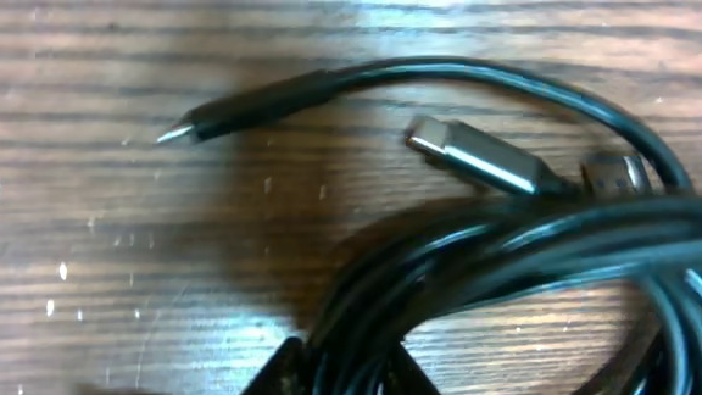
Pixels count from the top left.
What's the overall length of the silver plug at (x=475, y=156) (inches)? About 1.5 in
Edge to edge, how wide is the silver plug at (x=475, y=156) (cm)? About 1.0 cm
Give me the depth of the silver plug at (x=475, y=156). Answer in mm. About 93 mm
